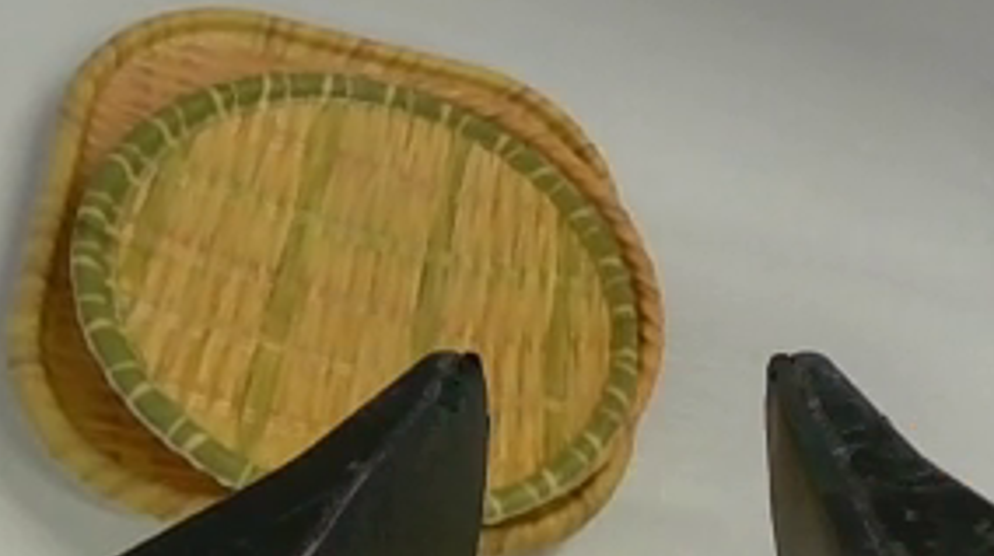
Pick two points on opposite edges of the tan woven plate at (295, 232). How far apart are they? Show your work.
True size ≈ 17.7 cm
Edges: (70, 248), (635, 329)
Apparent size = √((635 - 70)² + (329 - 248)²) = 571 px
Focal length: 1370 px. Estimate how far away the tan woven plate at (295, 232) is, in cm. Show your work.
Depth = focal length · true size / apparent size = 1370 · 17.7 / 571 = 42.5 cm
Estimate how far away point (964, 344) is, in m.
0.581
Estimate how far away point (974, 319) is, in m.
0.592
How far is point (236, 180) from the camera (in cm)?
43.4
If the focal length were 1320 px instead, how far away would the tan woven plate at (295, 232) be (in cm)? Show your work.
Depth = focal length · true size / apparent size = 1320 · 17.7 / 571 = 40.9 cm
